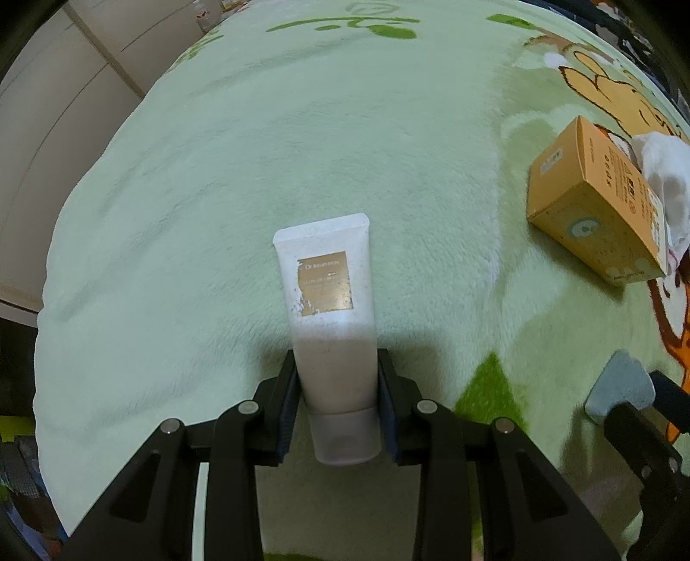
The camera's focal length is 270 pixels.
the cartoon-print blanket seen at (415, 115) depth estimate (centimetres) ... 13.1
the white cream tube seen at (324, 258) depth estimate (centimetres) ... 10.9
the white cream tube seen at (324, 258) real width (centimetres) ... 3.3
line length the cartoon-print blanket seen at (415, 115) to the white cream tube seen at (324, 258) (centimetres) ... 10.8
